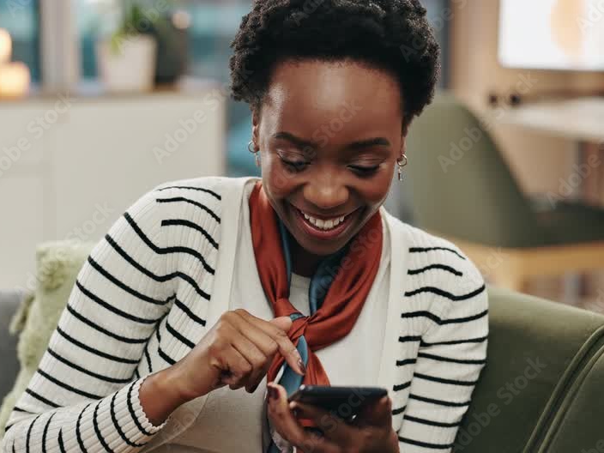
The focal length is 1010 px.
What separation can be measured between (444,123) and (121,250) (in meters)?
2.03

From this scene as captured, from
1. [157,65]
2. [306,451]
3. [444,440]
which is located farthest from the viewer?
[157,65]

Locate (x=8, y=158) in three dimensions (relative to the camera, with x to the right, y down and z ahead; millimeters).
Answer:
(-1051, -244, 3560)

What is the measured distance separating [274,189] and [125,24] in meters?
3.00

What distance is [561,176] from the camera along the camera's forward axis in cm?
417

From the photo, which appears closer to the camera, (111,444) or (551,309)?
(111,444)

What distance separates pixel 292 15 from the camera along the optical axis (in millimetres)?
1010

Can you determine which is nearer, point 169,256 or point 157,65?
point 169,256

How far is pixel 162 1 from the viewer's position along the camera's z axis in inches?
157

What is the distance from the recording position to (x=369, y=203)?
1024 millimetres

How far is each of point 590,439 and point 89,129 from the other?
9.52 feet

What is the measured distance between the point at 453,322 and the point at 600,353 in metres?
0.16

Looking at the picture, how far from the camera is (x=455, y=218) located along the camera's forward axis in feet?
10.2

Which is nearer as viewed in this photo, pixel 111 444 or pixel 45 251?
pixel 111 444

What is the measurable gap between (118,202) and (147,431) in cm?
282

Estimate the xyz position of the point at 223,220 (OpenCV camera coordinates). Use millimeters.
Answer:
(-90, -7, 1151)

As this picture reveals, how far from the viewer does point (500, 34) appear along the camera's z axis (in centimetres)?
386

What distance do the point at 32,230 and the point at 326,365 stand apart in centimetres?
272

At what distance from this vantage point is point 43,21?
4.03 metres

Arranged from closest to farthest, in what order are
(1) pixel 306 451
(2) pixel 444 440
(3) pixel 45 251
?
(1) pixel 306 451
(2) pixel 444 440
(3) pixel 45 251

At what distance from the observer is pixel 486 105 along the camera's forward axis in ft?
13.6

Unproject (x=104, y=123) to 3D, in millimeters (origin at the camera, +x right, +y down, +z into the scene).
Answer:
(-742, -388, 3753)

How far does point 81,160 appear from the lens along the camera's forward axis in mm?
3710
